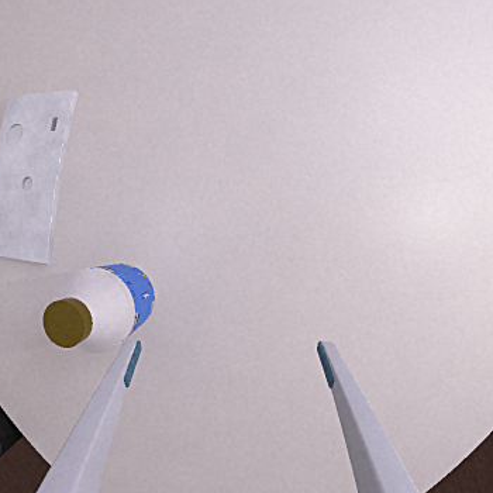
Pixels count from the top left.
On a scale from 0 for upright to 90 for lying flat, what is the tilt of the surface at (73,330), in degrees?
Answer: 90 deg
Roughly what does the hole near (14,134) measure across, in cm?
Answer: 3 centimeters
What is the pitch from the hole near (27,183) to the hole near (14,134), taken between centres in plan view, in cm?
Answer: 7 centimeters
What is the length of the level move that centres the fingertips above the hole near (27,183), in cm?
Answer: 25 centimeters
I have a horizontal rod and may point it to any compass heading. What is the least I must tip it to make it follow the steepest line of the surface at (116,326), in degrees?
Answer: 55 deg
